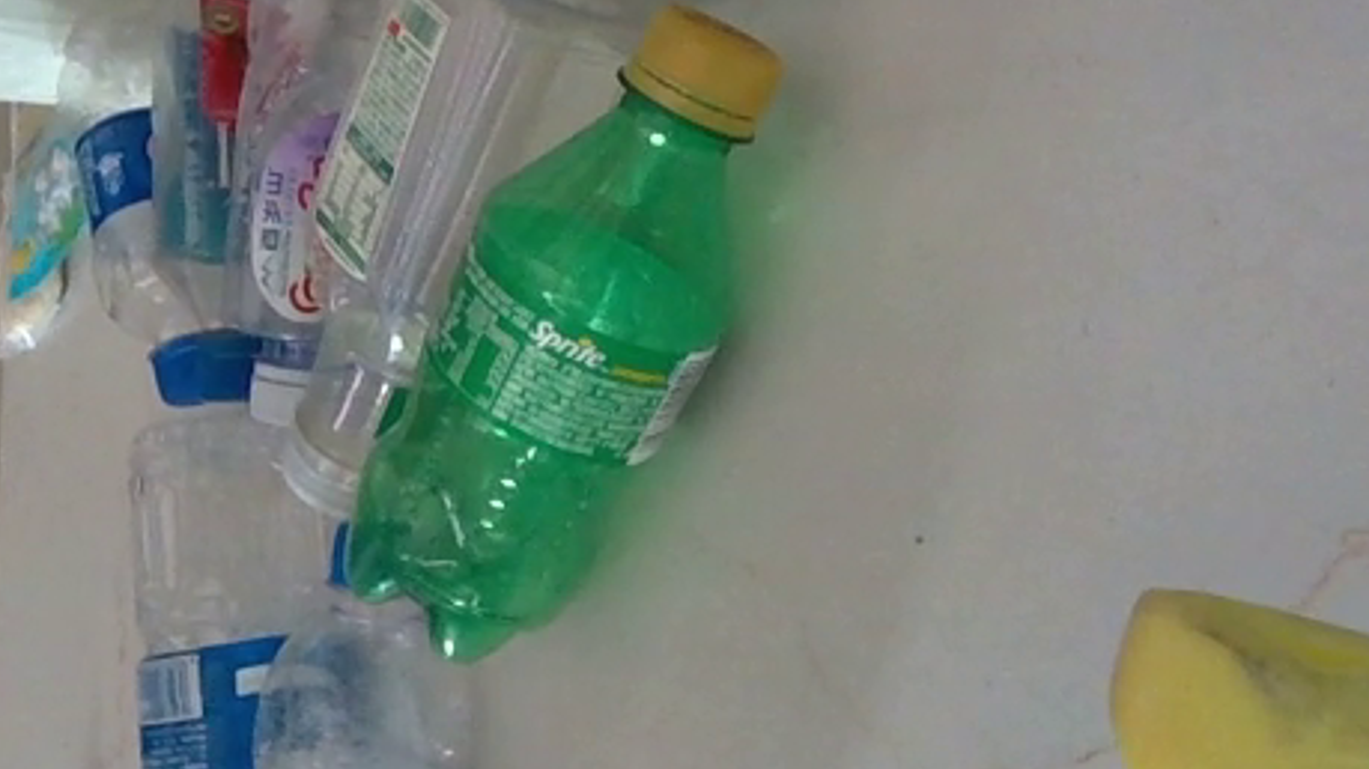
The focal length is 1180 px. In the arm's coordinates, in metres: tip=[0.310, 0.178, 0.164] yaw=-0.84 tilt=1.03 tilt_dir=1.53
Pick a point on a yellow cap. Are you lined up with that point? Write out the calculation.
Yellow cap: pixel (699, 70)
Where the gripper would land if lowered straight down: (1243, 537)
Gap right in the picture ≈ -0.077 m
Gap up in the picture ≈ 0.088 m
Picture right, in the arm's axes = (cos(yaw), sin(yaw)) = (cos(-0.84), sin(-0.84)) = (0.667, -0.745)
Picture up, in the arm's axes = (-sin(yaw), cos(yaw)) = (0.745, 0.667)
Move = gap right * picture right + gap up * picture up = -0.077 * (0.667, -0.745) + 0.088 * (0.745, 0.667) = (0.014, 0.116) m
New position = tip + move = (0.310, 0.178) + (0.014, 0.116) = (0.324, 0.294) m
Distance to move = sqrt(0.014^2 + 0.116^2) = 0.117 m
Lined up (within 0.02 m)? 0.117 >= 0.02, so no
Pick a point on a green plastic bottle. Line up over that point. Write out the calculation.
Green plastic bottle: pixel (589, 314)
Where the gripper would land if lowered straight down: (1243, 537)
Gap right in the picture ≈ -0.100 m
Gap up in the picture ≈ 0.040 m
Picture right, in the arm's axes = (cos(yaw), sin(yaw)) = (cos(-0.84), sin(-0.84)) = (0.667, -0.745)
Picture up, in the arm's axes = (-sin(yaw), cos(yaw)) = (0.745, 0.667)
Move = gap right * picture right + gap up * picture up = -0.100 * (0.667, -0.745) + 0.040 * (0.745, 0.667) = (-0.037, 0.101) m
New position = tip + move = (0.310, 0.178) + (-0.037, 0.101) = (0.273, 0.279) m
Distance to move = sqrt((-0.037)^2 + 0.101^2) = 0.108 m
Lined up to begin with (within 0.02 m)? 0.108 >= 0.02, so no
